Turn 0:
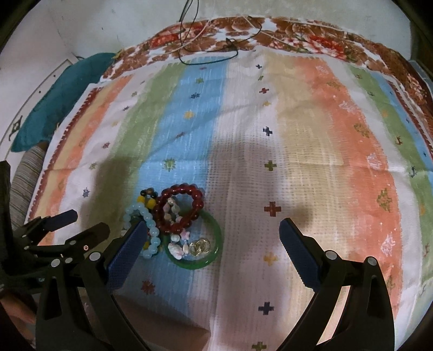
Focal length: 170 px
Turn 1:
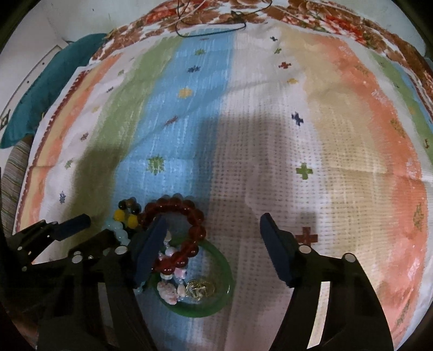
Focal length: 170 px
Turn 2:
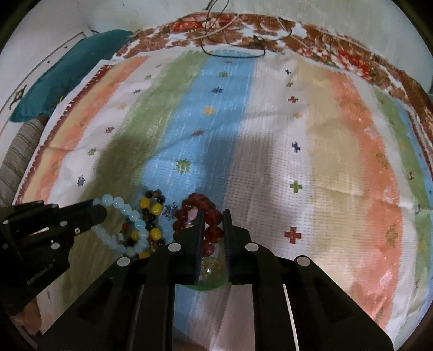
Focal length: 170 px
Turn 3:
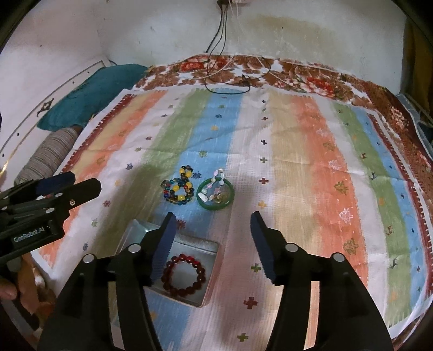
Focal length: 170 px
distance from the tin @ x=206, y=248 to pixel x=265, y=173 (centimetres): 19.4
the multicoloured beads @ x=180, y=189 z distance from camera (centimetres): 33.7
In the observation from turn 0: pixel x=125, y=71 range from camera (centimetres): 50.7
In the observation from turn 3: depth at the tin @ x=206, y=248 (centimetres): 23.4
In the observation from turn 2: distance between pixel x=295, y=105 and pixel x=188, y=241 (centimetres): 27.0
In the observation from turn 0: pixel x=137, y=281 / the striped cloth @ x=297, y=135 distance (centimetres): 30.4
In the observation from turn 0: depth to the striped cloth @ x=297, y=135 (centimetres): 22.1
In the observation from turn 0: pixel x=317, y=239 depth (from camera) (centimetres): 15.3
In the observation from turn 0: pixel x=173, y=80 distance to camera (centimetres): 36.7
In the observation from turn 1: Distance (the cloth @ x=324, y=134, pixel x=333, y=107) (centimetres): 5.3
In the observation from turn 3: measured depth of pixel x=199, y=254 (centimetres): 24.5
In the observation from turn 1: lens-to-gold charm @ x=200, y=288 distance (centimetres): 11.2
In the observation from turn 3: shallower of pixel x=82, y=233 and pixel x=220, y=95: pixel x=82, y=233
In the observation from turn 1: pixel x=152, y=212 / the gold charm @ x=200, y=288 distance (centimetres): 7.9
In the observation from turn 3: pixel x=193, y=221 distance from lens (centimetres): 28.8
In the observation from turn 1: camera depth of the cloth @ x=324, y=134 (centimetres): 14.0
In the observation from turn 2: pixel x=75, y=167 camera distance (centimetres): 23.0
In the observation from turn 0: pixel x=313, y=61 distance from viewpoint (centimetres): 33.4
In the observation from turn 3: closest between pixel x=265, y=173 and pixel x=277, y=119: pixel x=265, y=173
